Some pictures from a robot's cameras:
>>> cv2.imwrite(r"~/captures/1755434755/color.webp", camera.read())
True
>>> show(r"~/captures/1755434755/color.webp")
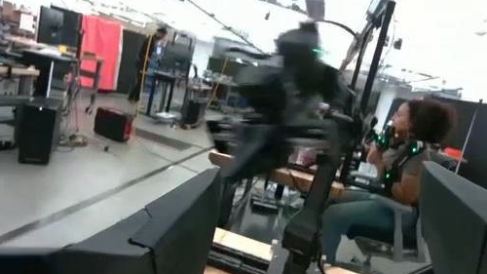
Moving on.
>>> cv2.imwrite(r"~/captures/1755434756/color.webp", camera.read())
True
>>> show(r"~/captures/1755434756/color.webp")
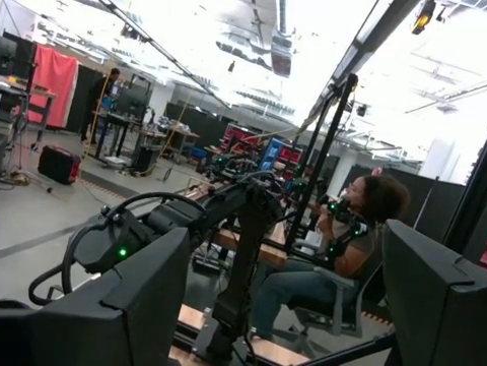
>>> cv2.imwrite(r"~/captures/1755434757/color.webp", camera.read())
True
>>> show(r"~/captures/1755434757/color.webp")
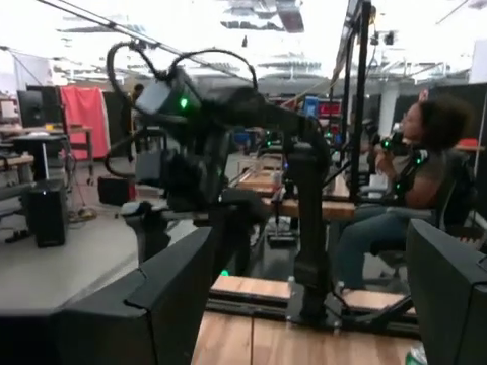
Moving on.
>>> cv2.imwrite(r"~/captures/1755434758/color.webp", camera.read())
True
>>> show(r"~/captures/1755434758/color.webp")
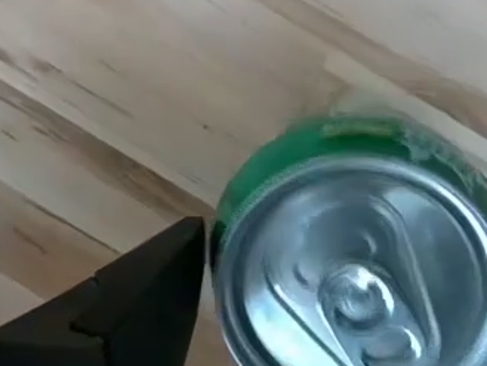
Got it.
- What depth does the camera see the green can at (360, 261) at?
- approximately 9 cm
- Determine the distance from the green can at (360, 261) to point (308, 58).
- approximately 13 cm
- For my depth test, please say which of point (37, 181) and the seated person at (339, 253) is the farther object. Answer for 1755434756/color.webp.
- point (37, 181)
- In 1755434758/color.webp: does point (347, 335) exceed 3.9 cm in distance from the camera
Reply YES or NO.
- YES
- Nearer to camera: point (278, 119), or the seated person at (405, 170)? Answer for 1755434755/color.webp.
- point (278, 119)
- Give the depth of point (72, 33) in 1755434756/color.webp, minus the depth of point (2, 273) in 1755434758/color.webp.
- 499 cm
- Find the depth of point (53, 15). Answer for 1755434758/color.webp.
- approximately 21 cm
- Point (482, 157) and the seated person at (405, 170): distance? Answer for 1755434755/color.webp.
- approximately 227 cm
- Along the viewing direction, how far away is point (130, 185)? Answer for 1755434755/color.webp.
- approximately 316 cm
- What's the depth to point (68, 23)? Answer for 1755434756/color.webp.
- approximately 519 cm
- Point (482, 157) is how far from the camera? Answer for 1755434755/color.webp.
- approximately 321 cm
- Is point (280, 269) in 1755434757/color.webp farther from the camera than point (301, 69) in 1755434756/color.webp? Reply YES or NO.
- NO
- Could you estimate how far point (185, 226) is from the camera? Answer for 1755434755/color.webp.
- approximately 8 cm
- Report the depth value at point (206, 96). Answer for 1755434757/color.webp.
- approximately 40 cm
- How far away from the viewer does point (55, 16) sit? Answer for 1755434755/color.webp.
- approximately 394 cm
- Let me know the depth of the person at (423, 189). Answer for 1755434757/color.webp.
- approximately 173 cm
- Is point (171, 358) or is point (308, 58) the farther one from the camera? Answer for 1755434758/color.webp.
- point (308, 58)
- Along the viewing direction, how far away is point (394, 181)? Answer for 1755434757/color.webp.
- approximately 181 cm
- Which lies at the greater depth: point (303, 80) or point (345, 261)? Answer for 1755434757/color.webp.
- point (303, 80)
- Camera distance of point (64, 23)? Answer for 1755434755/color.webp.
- approximately 403 cm
